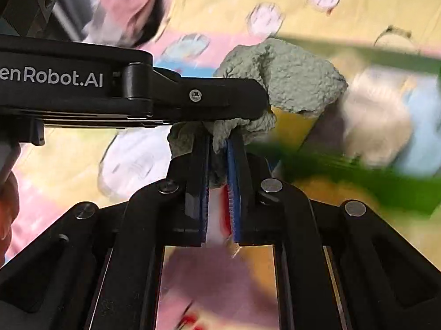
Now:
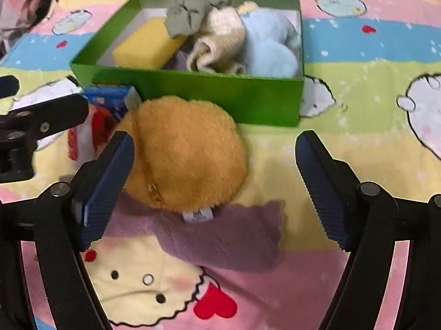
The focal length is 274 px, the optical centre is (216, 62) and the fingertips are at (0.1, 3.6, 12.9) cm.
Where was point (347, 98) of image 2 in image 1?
out of view
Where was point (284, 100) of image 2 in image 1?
[432, 192]
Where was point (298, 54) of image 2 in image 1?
out of view
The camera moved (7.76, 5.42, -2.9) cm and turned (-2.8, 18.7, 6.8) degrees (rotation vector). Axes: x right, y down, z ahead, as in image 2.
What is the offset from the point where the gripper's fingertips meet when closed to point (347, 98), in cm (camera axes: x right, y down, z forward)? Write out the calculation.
Same point in image 1: out of view, so can't triangulate
Depth by eye ≈ 29.5 cm
Right of the camera ≈ 15.5 cm
Down from the camera ≈ 4.2 cm
Offset = (right, down, depth) - fingertips = (15.5, 4.2, 29.5) - (0.1, 3.6, 12.9) = (15.4, 0.6, 16.6) cm
Would the fingertips close on that exact spot? no
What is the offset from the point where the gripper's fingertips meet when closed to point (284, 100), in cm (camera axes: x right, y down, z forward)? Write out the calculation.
Same point in image 1: (432, 192)
Lens distortion: too large to triangulate
Depth by eye ≈ 25.6 cm
Right of the camera ≈ 6.6 cm
Down from the camera ≈ 3.6 cm
Offset = (right, down, depth) - fingertips = (6.6, 3.6, 25.6) - (0.1, 3.6, 12.9) = (6.5, 0.0, 12.7) cm
Would the fingertips close on that exact spot? no
